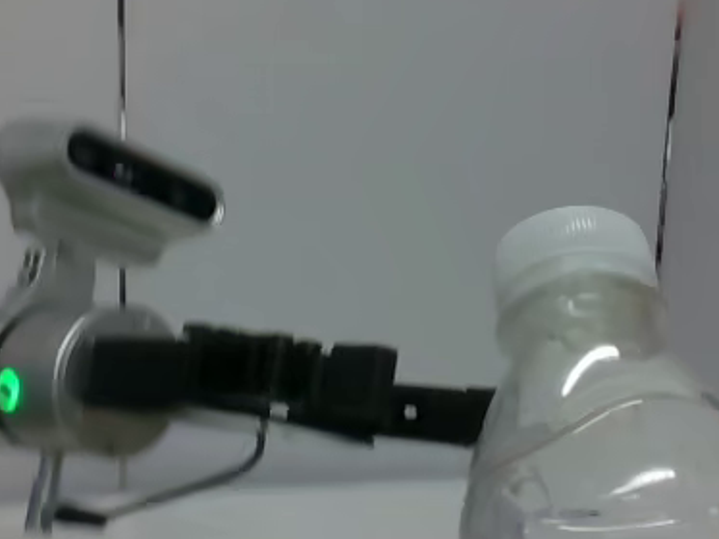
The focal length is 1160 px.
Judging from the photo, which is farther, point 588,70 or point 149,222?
point 588,70

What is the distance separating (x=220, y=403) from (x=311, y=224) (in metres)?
0.442

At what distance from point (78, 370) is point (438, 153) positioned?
1.531ft

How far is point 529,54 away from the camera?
0.839 meters

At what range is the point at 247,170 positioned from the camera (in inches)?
32.12

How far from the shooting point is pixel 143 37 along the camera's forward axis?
0.781 metres

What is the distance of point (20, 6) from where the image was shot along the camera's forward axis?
0.762 m

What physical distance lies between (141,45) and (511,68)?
10.29 inches

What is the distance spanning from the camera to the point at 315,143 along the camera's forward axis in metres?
0.821

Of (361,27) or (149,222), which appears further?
(361,27)

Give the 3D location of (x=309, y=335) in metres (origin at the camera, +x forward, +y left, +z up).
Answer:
(0.853, 0.037, -0.049)

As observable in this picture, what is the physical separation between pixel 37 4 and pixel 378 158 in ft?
0.824

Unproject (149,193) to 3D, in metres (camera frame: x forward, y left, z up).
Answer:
(0.461, 0.083, 0.030)

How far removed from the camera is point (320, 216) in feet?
2.737

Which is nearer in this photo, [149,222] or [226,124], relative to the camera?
[149,222]

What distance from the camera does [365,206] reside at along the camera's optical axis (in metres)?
0.840

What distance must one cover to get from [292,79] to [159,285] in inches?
6.77

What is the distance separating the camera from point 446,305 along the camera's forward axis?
0.870 meters

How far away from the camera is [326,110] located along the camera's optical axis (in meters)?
0.818

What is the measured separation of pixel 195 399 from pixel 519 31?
0.513m

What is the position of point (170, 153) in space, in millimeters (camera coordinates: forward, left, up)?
(801, 129, 80)
